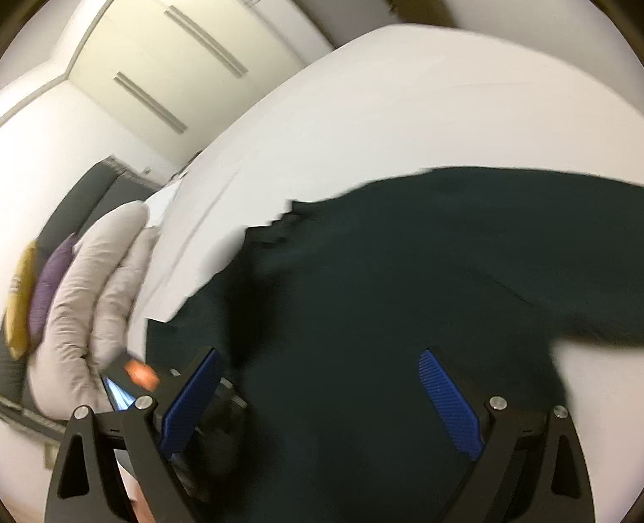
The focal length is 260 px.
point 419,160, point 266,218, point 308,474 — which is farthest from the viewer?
point 266,218

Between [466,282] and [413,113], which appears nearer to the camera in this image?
[466,282]

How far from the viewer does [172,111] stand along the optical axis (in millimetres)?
1538

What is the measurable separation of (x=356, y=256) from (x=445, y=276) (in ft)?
0.272

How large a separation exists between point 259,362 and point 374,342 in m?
0.121

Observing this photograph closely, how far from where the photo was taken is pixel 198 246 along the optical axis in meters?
0.513

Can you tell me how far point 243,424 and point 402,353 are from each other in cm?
16.3

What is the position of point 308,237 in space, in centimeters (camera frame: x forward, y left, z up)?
(28.0, 1.5, 2.7)

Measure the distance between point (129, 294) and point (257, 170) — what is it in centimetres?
61.5

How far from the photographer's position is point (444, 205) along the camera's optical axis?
7.53 inches

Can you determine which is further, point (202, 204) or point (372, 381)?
point (202, 204)

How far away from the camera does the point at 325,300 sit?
0.741ft

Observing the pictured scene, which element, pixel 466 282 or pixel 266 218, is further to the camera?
pixel 266 218

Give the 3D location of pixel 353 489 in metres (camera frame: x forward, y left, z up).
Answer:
(0.124, -0.023, -0.156)

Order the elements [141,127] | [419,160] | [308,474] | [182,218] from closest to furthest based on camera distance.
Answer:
[308,474] → [419,160] → [182,218] → [141,127]

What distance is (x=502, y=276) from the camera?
0.141 meters

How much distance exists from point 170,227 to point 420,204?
877mm

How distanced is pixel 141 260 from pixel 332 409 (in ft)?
3.036

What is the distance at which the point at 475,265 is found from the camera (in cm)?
15.7

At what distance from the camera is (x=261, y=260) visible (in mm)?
318

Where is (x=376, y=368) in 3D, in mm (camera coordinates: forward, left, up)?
(166, -38, -74)

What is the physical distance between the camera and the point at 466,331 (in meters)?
0.141

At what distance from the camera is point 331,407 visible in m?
0.168
